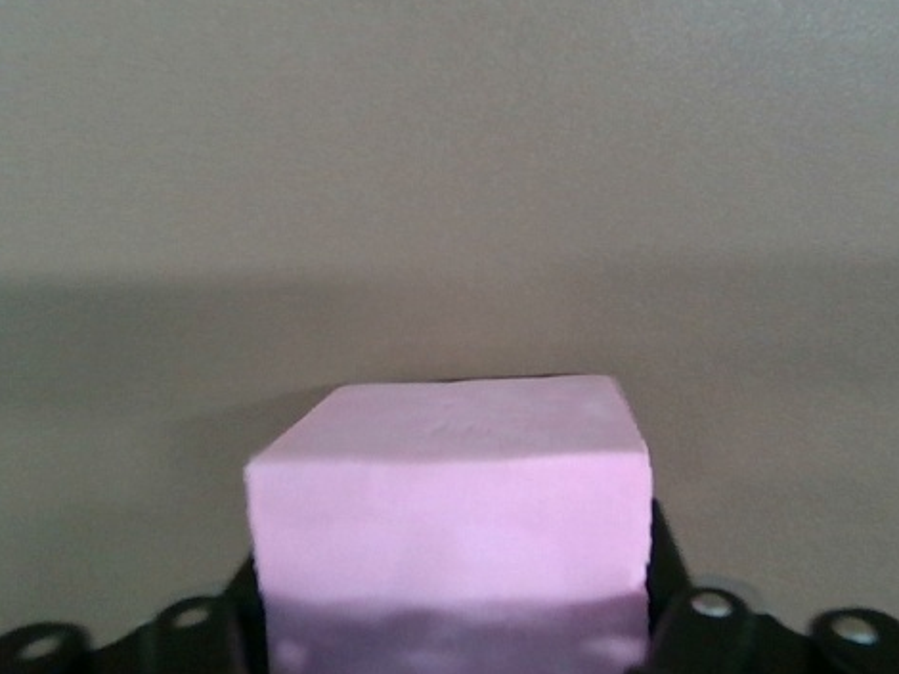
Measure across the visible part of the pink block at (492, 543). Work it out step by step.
Real size: about 6.1 cm
Edge pixels: (255, 543), (649, 543)
Size in the image = 649 - 255 = 394 px
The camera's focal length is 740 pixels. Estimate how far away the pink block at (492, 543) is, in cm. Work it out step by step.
Depth = focal length * real size / size in the image = 740 * 6.1 / 394 = 11.5 cm
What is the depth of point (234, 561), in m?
0.18
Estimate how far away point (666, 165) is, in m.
0.17
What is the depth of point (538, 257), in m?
0.17
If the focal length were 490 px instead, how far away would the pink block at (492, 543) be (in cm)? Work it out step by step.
Depth = focal length * real size / size in the image = 490 * 6.1 / 394 = 7.6 cm
